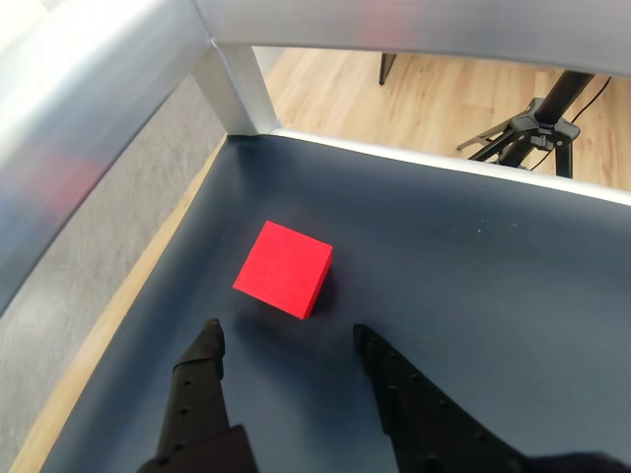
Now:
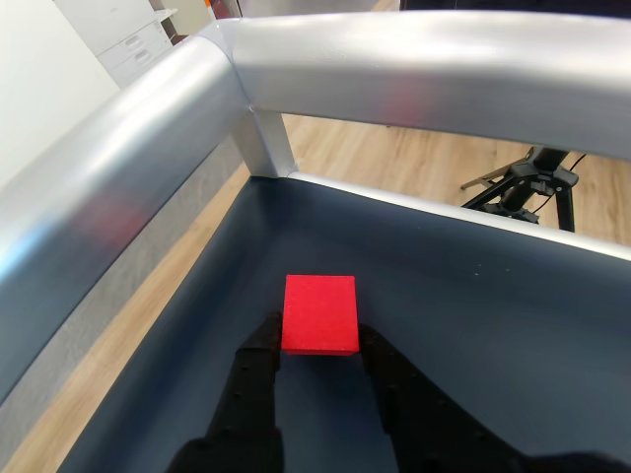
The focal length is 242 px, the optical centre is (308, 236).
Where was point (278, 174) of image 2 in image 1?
[258, 131]
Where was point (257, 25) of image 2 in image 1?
out of view
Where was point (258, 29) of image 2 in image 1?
out of view
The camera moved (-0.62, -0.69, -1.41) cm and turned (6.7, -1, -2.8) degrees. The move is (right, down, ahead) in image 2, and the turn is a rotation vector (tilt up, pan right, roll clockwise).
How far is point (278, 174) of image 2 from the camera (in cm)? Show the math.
Match in image 1: (258, 131)
Lens distortion: small
With the camera's turn undone = (258, 131) rotated by (-6.7, 1, 2.8) degrees = (269, 161)
Parallax in y = 161 − 174 = -13 px
Pixels from centre = 161 − 236 = -75 px
Depth = (focal length × move down − pixels from centre × move ahead) / parallax = (242 × (-0.69) − (-75) × (-1.41)) / (-13) = (-166.98 − 105.75) / (-13) = -272.73 / (-13) = 21.0 cm
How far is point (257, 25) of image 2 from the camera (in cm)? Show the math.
Match in image 1: out of view, so can't triangulate
Estimated depth ≈ 13.2 cm
